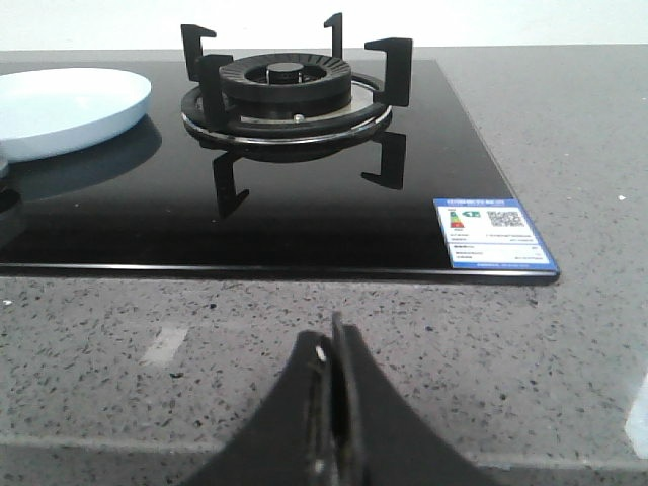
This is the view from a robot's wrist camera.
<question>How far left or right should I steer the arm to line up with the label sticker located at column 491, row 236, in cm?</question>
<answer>right 8.1 centimeters</answer>
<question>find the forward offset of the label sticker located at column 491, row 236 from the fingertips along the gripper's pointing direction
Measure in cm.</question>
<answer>13.4 centimeters</answer>
